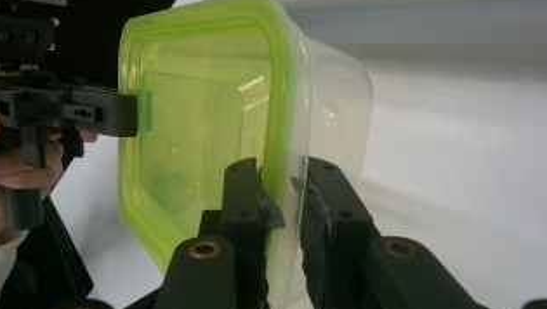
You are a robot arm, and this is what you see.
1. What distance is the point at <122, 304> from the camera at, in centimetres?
Depth: 29 centimetres.
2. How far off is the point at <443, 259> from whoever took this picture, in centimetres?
The point at <443, 259> sits about 16 centimetres away.
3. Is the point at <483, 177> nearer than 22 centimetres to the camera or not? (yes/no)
Yes.
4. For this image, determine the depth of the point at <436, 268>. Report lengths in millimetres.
I'd estimate 65 millimetres.
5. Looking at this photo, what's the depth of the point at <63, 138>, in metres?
Its depth is about 0.28 metres.
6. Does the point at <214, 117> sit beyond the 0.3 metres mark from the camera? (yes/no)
No.
